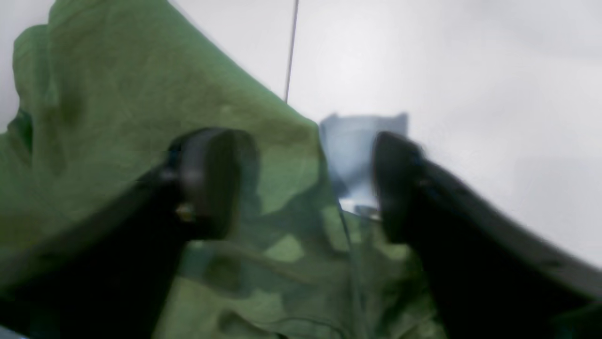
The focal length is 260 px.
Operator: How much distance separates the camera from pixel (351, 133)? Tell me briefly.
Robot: Depth: 4.6 in.
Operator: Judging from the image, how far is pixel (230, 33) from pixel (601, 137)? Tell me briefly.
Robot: They're about 6.4 in apart.
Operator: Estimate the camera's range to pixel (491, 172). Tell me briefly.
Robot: About 4.4 in.
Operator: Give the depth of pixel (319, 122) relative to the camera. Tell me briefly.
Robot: I'd estimate 4.7 in.
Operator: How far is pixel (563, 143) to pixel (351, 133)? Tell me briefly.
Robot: approx 3.3 in
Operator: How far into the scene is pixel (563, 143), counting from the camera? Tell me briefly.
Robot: 4.1 in.
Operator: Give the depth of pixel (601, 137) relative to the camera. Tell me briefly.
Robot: Estimated at 3.9 in.
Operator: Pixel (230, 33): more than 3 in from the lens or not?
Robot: yes
